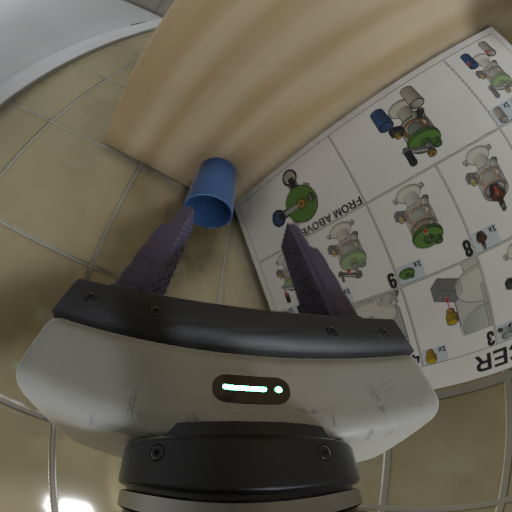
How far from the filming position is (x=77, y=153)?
0.762 feet

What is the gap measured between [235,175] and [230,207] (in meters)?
0.060

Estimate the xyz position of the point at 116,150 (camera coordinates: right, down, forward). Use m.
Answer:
(-0.196, -0.148, 0.276)

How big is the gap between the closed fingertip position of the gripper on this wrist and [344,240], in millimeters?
111

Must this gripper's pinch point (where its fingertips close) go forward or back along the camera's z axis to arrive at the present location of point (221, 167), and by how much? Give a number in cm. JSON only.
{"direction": "forward", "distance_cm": 6.5}

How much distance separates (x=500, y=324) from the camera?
12.7 cm

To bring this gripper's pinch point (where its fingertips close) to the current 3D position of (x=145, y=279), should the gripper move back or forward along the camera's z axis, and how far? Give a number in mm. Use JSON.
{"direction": "back", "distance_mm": 108}

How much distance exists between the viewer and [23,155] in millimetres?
176

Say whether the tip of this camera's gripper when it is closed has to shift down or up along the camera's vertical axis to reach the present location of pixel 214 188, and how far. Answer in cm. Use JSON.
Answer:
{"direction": "up", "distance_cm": 4.8}

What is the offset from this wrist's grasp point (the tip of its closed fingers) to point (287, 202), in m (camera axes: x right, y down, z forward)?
(0.052, -0.040, 0.075)

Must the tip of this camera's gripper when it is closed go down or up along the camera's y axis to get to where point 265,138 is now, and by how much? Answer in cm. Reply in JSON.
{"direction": "up", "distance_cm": 11.1}

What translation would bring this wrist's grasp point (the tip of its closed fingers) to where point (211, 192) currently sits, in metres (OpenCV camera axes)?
(-0.032, -0.042, 0.037)

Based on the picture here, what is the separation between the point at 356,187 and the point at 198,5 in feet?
0.775

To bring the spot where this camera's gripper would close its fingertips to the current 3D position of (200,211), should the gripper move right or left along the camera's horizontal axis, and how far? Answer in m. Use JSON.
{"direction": "left", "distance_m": 0.055}

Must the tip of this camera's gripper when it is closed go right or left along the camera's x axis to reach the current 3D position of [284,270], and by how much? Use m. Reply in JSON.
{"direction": "right", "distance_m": 0.050}

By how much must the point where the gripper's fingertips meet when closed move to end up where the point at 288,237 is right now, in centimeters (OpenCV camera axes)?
(4.1, 0.9, -1.1)

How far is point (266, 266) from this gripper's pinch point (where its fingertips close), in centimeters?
11.8

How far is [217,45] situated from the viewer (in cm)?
16.3

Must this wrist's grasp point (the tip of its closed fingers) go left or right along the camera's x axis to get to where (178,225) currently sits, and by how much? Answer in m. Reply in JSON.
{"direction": "left", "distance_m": 0.038}

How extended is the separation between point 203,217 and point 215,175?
0.058 m
